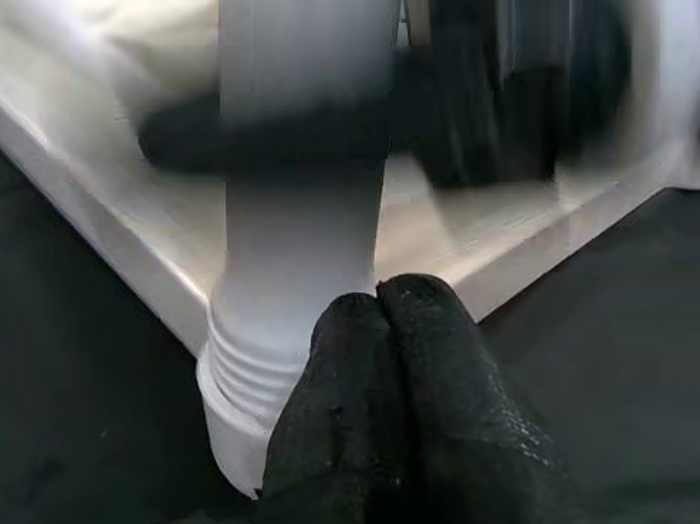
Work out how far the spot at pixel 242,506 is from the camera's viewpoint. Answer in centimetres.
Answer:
16.3
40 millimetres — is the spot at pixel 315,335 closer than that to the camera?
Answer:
no
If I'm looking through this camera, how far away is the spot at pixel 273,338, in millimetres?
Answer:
131
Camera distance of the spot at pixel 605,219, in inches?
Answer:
12.5
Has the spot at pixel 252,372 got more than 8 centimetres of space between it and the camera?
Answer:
yes
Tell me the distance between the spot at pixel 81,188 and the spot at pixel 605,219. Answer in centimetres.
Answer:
26.1
